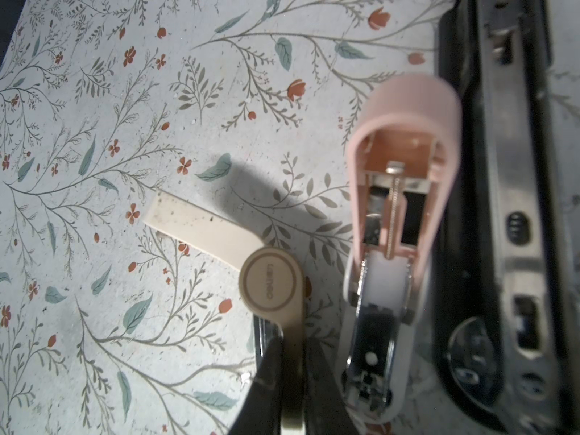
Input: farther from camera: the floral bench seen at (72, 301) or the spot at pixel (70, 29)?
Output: The spot at pixel (70, 29)
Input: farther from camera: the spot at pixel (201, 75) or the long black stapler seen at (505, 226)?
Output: The spot at pixel (201, 75)
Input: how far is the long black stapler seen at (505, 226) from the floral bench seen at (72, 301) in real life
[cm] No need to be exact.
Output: 27 centimeters
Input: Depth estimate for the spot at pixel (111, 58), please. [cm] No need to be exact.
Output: 23 centimeters
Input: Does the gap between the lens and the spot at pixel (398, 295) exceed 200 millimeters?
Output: No
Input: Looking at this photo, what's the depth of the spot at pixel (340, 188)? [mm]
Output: 121 millimeters
